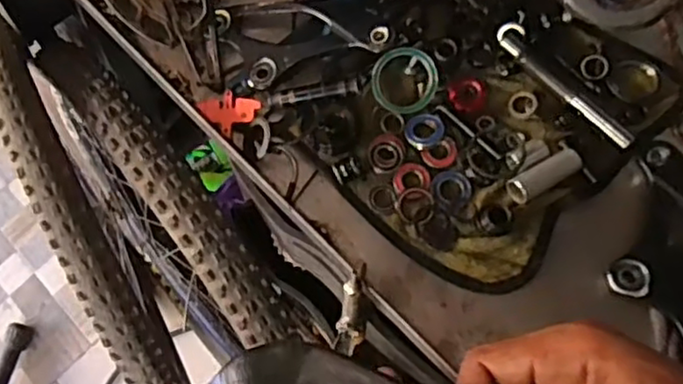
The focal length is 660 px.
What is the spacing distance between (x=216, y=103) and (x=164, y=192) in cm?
20.9

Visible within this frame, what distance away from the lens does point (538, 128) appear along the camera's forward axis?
543 millimetres

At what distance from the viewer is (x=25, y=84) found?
28.49 inches

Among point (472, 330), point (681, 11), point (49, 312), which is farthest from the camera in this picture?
point (49, 312)

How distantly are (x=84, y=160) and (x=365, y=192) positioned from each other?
763 mm

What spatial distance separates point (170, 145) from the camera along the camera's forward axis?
72.5 cm

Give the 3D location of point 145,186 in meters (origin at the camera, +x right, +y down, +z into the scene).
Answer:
(-0.214, -0.006, 0.707)

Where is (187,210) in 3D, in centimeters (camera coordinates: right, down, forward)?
(-16.8, 2.0, 70.8)

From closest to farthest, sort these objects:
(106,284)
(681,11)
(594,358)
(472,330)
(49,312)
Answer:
(594,358) → (472,330) → (681,11) → (106,284) → (49,312)

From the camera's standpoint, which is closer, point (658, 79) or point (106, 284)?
point (658, 79)

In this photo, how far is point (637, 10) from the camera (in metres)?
0.28

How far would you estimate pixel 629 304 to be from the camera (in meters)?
0.51

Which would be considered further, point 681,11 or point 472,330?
point 681,11

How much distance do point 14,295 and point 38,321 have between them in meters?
0.07

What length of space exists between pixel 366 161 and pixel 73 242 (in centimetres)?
35.9

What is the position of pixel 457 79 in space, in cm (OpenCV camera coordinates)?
(9.2, -9.2, 55.2)

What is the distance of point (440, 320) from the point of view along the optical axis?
0.51 meters

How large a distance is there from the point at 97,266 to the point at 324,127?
339 millimetres

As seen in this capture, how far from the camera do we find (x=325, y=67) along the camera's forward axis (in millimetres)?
543

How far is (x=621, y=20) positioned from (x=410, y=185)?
0.26 metres

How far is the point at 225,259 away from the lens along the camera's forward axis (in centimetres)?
72.3

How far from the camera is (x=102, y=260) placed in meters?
0.71

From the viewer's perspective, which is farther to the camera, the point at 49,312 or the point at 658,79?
the point at 49,312
